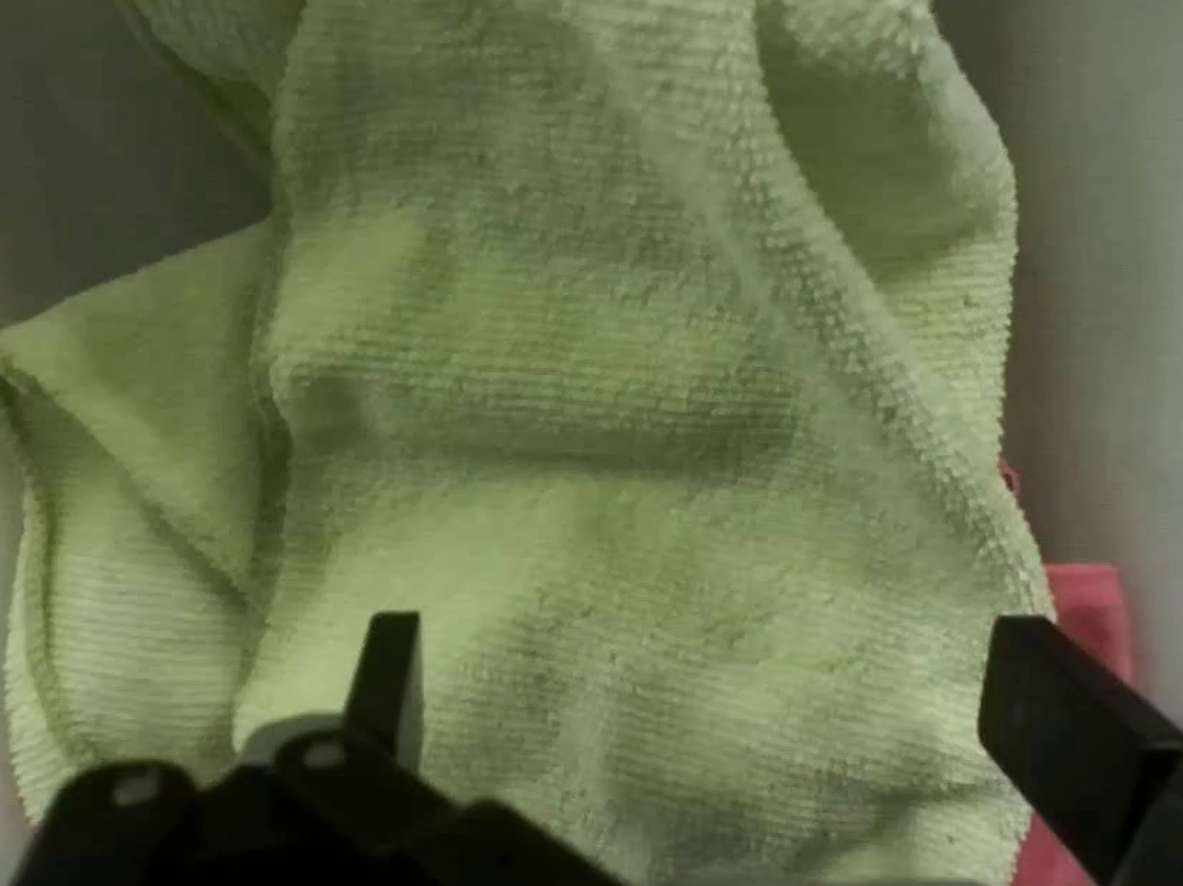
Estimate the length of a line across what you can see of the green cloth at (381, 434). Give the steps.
Real size ≈ 19.0 cm
Opposite edges: (6, 434), (997, 434)
Apparent size = 997 - 6 = 991 px
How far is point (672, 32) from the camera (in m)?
0.135
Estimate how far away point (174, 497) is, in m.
0.195
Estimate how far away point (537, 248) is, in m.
0.177
